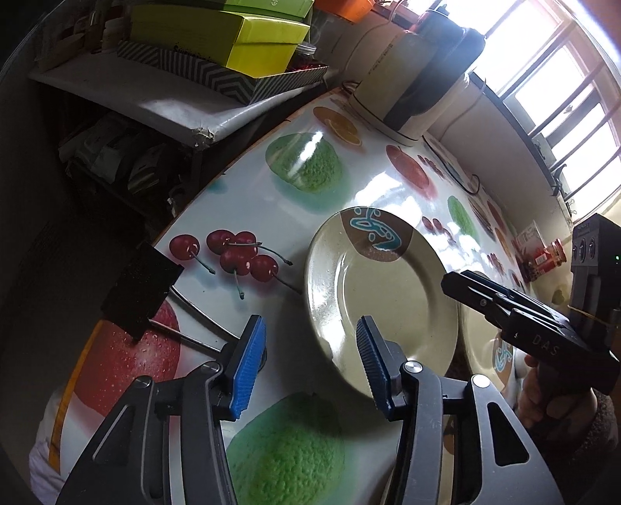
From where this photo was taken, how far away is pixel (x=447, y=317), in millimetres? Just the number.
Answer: 178
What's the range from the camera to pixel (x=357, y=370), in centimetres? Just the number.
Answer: 12.6
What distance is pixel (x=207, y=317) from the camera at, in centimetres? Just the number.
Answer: 11.8
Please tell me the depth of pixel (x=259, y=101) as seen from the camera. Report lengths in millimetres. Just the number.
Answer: 235
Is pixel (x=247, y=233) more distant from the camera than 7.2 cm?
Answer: Yes.
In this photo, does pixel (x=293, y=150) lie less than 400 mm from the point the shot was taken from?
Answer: Yes.
